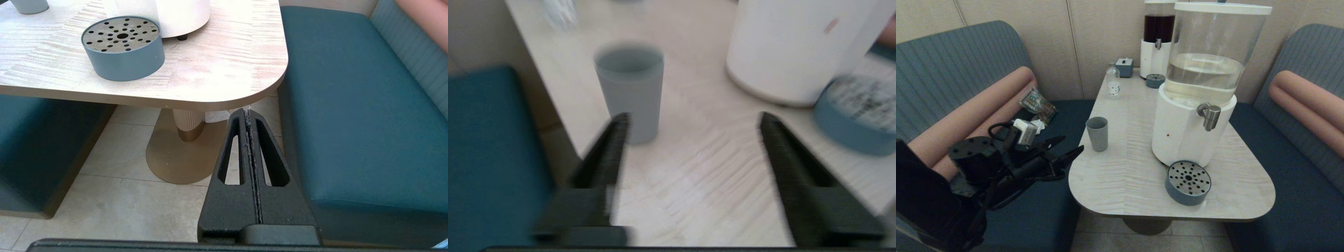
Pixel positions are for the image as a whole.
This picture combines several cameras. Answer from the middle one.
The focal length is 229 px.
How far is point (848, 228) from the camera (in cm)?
6.9
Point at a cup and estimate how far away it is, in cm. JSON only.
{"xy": [629, 91], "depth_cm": 24.9}
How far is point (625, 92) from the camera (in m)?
0.25
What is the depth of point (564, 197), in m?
0.08
